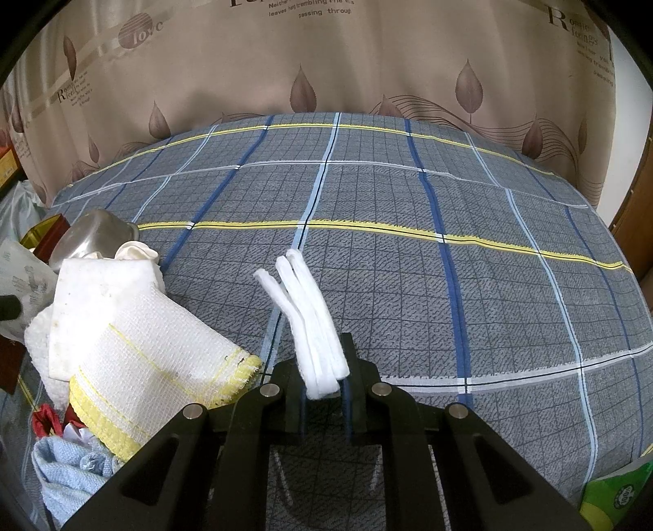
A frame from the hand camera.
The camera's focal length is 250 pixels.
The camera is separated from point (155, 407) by 2.8 in.
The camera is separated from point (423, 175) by 9.2 in.
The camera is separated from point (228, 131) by 13.0 in.
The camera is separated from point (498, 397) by 3.8 in.
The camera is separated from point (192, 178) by 10.2 in.
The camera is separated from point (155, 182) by 10.6 in.
